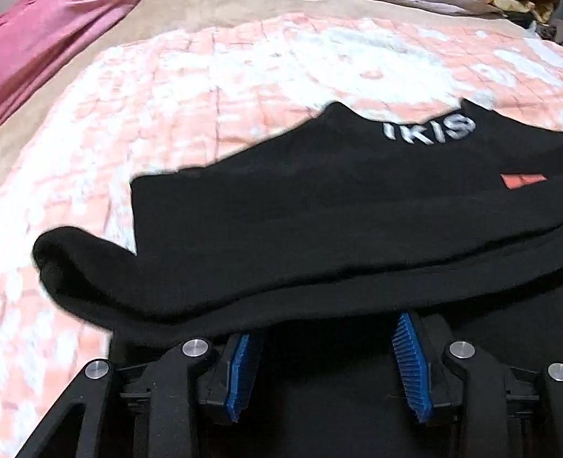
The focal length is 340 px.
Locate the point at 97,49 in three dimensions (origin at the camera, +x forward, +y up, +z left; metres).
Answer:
(0.512, 0.329, 0.369)

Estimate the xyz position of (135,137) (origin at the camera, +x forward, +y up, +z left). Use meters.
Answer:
(0.276, 0.078, 0.133)

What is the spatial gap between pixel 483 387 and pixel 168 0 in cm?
103.0

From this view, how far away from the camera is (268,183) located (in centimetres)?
19.0

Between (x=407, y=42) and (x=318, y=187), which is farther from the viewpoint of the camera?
(x=407, y=42)

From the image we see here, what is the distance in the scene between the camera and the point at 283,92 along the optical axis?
30.7 centimetres

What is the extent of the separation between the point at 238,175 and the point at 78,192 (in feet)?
0.47

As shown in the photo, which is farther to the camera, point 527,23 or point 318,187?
point 527,23

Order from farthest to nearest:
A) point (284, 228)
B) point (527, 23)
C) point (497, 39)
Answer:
point (527, 23)
point (497, 39)
point (284, 228)

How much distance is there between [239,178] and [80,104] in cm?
29.9

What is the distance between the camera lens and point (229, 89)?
32.1cm

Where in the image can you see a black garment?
(344, 206)

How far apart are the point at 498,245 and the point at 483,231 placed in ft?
0.03

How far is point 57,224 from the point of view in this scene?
0.21 m

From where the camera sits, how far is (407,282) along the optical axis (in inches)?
5.00

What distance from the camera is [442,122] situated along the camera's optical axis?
235 mm

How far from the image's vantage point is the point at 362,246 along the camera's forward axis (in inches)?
5.46

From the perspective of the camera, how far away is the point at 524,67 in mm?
385
